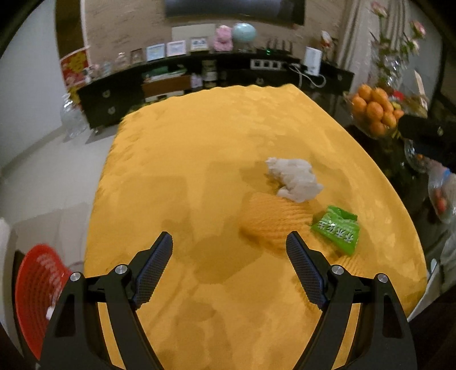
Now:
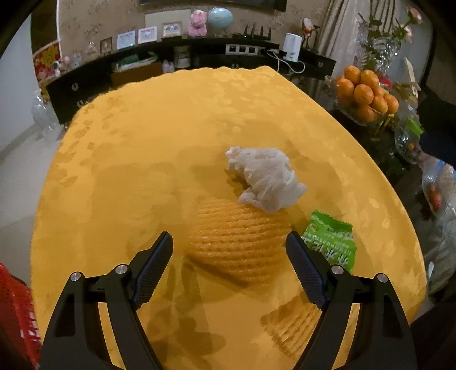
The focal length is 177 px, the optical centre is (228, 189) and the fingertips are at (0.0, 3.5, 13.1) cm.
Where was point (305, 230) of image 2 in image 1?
[322, 217]
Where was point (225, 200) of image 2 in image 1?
[268, 194]
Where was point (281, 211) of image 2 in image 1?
[305, 202]
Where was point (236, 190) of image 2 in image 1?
[274, 188]
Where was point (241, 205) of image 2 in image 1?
[279, 197]
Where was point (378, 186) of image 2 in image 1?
[383, 191]
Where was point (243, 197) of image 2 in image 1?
[280, 192]
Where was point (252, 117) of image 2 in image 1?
[282, 133]
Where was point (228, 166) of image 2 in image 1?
[268, 171]
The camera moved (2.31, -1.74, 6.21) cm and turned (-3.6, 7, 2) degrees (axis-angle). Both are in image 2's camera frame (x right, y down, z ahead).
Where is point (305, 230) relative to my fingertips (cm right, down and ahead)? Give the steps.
Match in image 1: (322, 217)
Lens distortion: large, but it mostly cancels out here
Without the rotation = (322, 217) rotated by (3.6, -7, -2) degrees = (296, 202)
Disparity in y = 202 - 230 = -28 px
Pixels from centre = 202 - 189 = 13 px
Depth = (focal length · move down - pixels from centre · move ahead) / disparity = (177 · (-1.74) - 13 · 6.21) / (-28) = (-307.98 - 80.73) / (-28) = -388.71 / (-28) = 13.9 cm
Right of the camera ≈ 6.6 cm
Down from the camera ≈ 3.6 cm
From the fingertips = (right, down, depth) - fingertips = (6.6, 3.6, 13.9) - (0.0, 3.5, 13.1) = (6.6, 0.1, 0.8) cm
Would closing now pinch that exact spot? no
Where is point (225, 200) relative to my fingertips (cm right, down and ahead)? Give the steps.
Match in image 1: (268, 194)
Lens distortion: small
Without the rotation = (268, 194) rotated by (3.6, -7, -2) degrees = (246, 182)
Disparity in x = 246 - 225 = 21 px
Pixels from centre = 246 - 228 = 18 px
Depth = (focal length · move right - pixels from centre · move ahead) / disparity = (177 · 2.31 - 18 · 6.21) / 21 = (408.87 - 111.78) / 21 = 297.09 / 21 = 14.1 cm
Right of the camera = (x - centre x) · depth / focal length = (225 - 228) · 14.1 / 177 = -0.2 cm
Down from the camera = (y - centre y) · depth / focal length = (200 - 189) · 14.1 / 177 = 0.9 cm
From the fingertips = (right, down, depth) - fingertips = (-0.2, 0.9, 14.1) - (0.0, 3.5, 13.1) = (-0.2, -2.6, 1.0) cm
Would closing now pinch that exact spot? no
